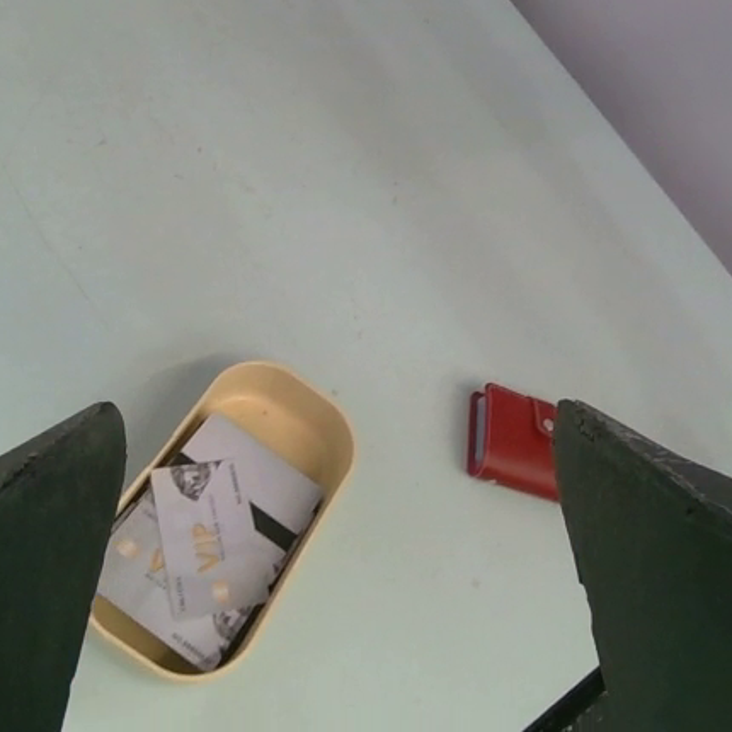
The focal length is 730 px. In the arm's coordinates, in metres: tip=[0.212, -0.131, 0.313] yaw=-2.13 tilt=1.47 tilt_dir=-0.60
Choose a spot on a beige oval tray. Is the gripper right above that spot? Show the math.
Beige oval tray: pixel (257, 392)
Where the gripper would land: (139, 650)
Gap right in the picture ≈ 0.053 m
Gap up in the picture ≈ 0.163 m
Picture right, in the arm's axes = (cos(yaw), sin(yaw)) = (cos(-2.13), sin(-2.13)) = (-0.531, -0.848)
Picture up, in the arm's axes = (-sin(yaw), cos(yaw)) = (0.848, -0.531)
Move = gap right × picture right + gap up × picture up = 0.053 × (-0.531, -0.848) + 0.163 × (0.848, -0.531) = (0.110, -0.131) m
Goal = tip + move = (0.212, -0.131) + (0.110, -0.131) = (0.322, -0.262) m
Length of the move = √(0.110² + (-0.131)²) = 0.171 m
Lined up (within 0.02 m)? 0.171 ≥ 0.02, so no
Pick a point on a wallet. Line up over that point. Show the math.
Wallet: pixel (513, 417)
Where the gripper would land: (139, 650)
Gap right in the picture ≈ 0.245 m
Gap up in the picture ≈ 0.174 m
Picture right, in the arm's axes = (cos(yaw), sin(yaw)) = (cos(-2.13), sin(-2.13)) = (-0.531, -0.848)
Picture up, in the arm's axes = (-sin(yaw), cos(yaw)) = (0.848, -0.531)
Move = gap right × picture right + gap up × picture up = 0.245 × (-0.531, -0.848) + 0.174 × (0.848, -0.531) = (0.017, -0.300) m
Goal = tip + move = (0.212, -0.131) + (0.017, -0.300) = (0.229, -0.431) m
Length of the move = √(0.017² + (-0.300)²) = 0.300 m
Lined up before moving (within 0.02 m)? 0.300 ≥ 0.02, so no
